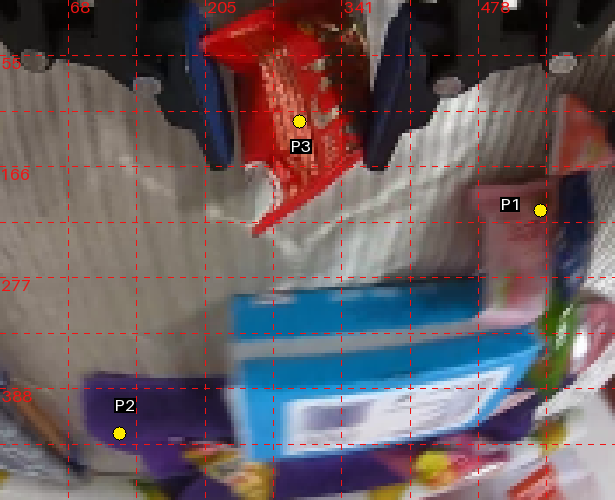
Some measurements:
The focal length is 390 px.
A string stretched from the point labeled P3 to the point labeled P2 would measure 23cm.
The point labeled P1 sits 16cm from the camera.
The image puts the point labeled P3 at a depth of 9cm.
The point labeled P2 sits 22cm from the camera.
